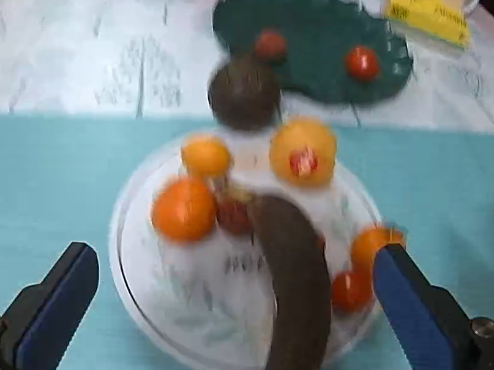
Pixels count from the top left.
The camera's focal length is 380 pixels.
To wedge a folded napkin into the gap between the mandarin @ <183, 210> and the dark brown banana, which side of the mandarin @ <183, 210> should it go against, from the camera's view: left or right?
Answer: Right
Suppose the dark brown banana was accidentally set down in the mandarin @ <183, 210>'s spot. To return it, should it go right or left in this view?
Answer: Right
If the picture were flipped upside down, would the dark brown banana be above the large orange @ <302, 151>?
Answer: Yes
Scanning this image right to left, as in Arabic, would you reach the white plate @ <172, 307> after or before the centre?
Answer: After
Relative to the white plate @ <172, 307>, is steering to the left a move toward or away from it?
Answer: Toward
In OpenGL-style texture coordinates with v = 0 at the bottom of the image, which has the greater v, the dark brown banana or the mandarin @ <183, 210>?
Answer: The mandarin
